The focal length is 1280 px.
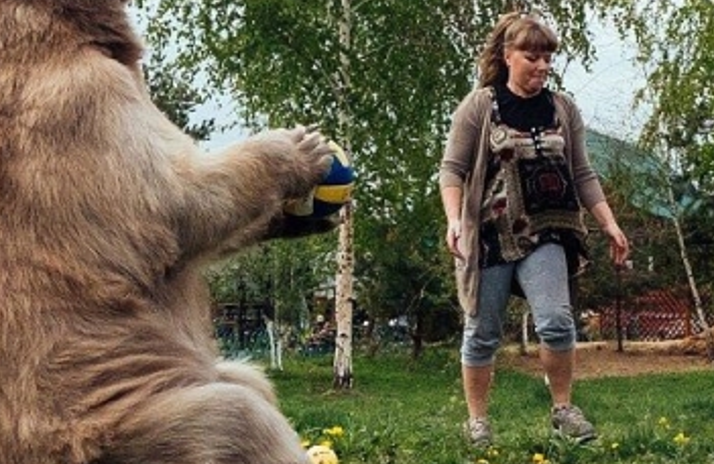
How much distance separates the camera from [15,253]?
414 centimetres

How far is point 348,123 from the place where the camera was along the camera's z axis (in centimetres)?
1853

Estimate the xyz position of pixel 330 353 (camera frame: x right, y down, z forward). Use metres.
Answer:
(-0.54, 2.54, 26.97)

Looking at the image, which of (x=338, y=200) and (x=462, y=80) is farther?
(x=462, y=80)

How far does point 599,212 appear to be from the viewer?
7.36m

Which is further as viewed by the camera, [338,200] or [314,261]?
[314,261]

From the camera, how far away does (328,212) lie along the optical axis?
4812 millimetres

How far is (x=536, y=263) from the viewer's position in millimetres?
7127

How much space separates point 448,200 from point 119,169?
10.9 ft

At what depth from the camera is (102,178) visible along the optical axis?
411 cm

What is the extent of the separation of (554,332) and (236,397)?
3285 mm

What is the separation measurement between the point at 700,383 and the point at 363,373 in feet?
20.4

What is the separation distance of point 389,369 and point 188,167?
18409 millimetres

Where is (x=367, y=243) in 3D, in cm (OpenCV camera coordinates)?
(17, 18, 2091)

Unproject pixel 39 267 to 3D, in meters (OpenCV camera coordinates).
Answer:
(-1.00, 0.11, 4.13)

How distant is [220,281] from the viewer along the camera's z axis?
948 inches

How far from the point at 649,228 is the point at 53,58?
20.3 m

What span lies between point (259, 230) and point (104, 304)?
620 millimetres

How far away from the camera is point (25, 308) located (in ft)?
13.5

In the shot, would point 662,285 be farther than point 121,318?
Yes

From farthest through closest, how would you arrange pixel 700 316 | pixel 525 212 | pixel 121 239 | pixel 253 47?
pixel 700 316
pixel 253 47
pixel 525 212
pixel 121 239

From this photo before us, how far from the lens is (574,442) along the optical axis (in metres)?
6.62

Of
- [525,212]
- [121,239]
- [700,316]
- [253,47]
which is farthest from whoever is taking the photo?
[700,316]
